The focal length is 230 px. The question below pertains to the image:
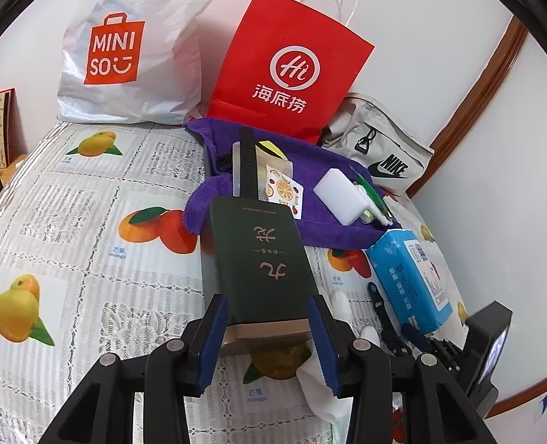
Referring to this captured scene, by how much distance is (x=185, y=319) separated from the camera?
0.169m

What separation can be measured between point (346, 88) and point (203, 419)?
0.504 metres

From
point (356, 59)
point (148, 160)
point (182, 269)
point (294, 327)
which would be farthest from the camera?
point (356, 59)

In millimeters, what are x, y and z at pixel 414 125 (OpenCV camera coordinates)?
(443, -313, 596)

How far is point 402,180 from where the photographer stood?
0.539 m

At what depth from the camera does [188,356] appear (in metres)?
0.068

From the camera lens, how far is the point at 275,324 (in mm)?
137

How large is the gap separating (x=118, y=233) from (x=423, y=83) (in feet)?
2.532

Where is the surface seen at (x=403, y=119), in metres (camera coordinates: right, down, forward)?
(0.389, -0.315, 0.577)

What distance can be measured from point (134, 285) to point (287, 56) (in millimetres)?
384

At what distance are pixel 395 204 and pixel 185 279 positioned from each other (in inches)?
20.95

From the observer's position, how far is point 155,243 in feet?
0.660

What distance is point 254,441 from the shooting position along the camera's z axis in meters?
0.119

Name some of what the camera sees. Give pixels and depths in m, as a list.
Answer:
- bed (82, 213): 0.179 m
- dark green rectangular box (262, 266): 0.161 m
- red bag (291, 66): 0.328 m

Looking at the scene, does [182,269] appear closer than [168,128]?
Yes

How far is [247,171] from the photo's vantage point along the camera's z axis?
271mm

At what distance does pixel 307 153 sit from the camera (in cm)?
42.7

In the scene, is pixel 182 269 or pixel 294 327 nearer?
pixel 294 327
